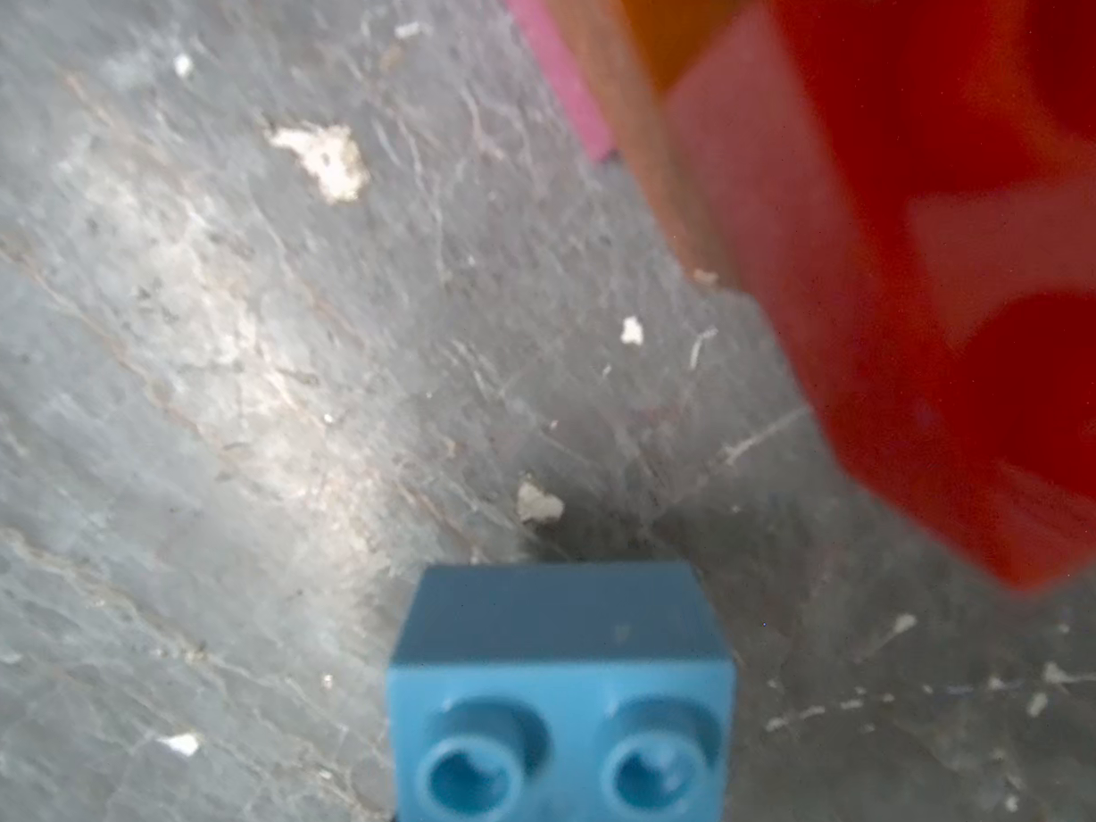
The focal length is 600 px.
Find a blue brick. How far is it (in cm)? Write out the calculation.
Pixel: (559, 691)
Opposite edges: (395, 771), (727, 764)
Span in pixels = √((727 - 395)² + (771 - 764)²) = 332 px
Real span ≈ 3.3 cm
Depth = focal length × real span / span in pixels = 600 × 3.3 / 332 = 6.0 cm
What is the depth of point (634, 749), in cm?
5.6
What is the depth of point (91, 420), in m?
0.085
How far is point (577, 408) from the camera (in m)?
0.087
